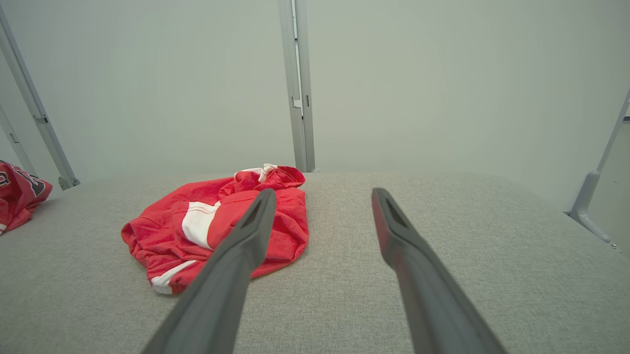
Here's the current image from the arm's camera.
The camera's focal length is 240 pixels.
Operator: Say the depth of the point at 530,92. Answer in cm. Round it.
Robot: About 71 cm
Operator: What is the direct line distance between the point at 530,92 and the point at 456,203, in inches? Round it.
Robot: About 23 in
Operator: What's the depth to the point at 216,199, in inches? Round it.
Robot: About 16 in
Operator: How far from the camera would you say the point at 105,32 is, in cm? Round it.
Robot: About 76 cm
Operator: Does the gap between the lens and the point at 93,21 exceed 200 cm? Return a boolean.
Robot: False
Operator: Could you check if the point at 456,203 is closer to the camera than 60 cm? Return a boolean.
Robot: True
